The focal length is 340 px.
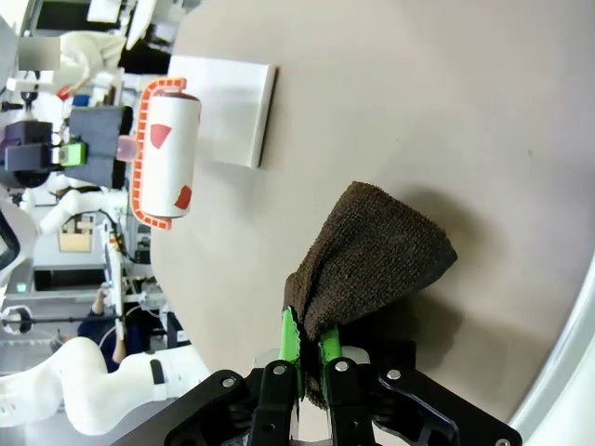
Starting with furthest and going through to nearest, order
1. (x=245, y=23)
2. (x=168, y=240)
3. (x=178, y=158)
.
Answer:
(x=168, y=240), (x=245, y=23), (x=178, y=158)

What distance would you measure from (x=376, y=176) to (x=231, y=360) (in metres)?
0.316

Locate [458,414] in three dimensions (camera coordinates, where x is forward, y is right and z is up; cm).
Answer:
(7.2, 4.2, -4.8)

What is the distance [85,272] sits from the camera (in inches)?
182.00

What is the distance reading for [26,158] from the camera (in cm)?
28.8

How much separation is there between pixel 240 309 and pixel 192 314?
18.4 centimetres

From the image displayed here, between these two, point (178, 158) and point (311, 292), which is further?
point (178, 158)

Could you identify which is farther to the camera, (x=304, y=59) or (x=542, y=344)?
(x=304, y=59)

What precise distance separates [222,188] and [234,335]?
0.186 metres

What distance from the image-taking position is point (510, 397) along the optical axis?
0.141 meters

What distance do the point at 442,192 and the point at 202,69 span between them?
277mm

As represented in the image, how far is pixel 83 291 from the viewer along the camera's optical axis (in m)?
4.350

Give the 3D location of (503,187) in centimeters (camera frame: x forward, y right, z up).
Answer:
(15.2, 10.6, 2.2)

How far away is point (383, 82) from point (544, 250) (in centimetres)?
15.0

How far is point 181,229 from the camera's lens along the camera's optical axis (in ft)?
1.853

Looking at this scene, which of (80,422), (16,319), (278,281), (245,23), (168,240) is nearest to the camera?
(278,281)

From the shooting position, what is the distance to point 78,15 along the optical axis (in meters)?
3.634

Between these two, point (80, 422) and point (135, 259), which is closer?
point (80, 422)

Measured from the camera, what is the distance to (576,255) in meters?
0.120

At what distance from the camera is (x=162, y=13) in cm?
116.2

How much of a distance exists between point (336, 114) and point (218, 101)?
0.145 m

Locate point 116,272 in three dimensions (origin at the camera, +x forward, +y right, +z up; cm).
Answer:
(197.1, -116.9, -27.9)

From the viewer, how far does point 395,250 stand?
0.127 meters
